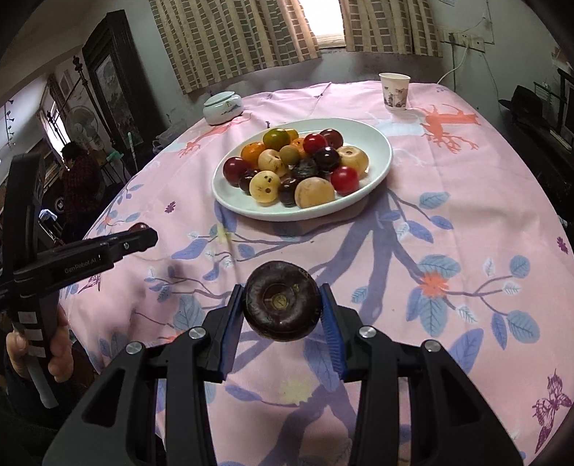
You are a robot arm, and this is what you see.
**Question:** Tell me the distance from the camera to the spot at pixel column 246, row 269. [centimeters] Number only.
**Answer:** 23

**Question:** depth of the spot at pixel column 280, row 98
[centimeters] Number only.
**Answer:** 65

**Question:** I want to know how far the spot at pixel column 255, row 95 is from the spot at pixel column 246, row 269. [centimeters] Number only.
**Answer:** 79

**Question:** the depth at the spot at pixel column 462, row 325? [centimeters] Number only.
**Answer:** 12

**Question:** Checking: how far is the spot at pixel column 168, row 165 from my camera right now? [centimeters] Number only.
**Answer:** 50

